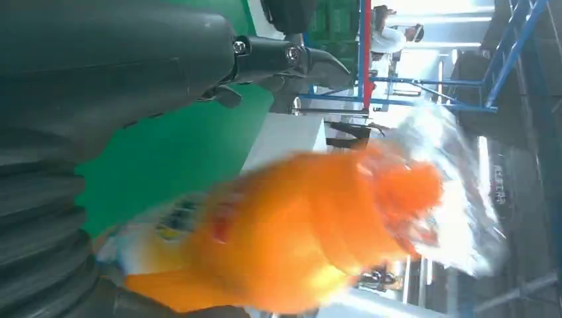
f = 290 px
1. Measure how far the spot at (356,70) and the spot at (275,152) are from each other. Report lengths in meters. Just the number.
1.65
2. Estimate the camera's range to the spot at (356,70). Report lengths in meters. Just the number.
2.80
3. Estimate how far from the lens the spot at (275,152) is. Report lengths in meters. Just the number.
1.62
